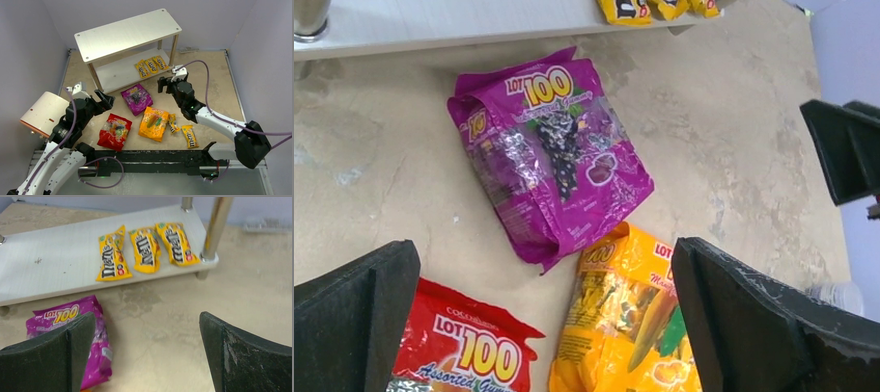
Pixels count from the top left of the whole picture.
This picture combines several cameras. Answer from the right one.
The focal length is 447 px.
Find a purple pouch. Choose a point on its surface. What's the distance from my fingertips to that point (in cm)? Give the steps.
Where the fingertips would meet: at (546, 248), depth ≈ 14.8 cm
Purple pouch: at (553, 164), depth ≈ 37.4 cm
Ahead = object depth - fingertip depth = 37.4 - 14.8 = 22.6 cm
Right of the fingertips ≈ -0.6 cm
Down from the fingertips ≈ -3.2 cm
Total distance = sqrt(ahead^2 + right^2 + down^2) = sqrt(22.6^2 + (-0.6)^2 + (-3.2)^2) = 22.8 cm
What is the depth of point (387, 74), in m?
0.358
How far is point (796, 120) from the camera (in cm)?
75.2
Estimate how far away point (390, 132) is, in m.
0.349
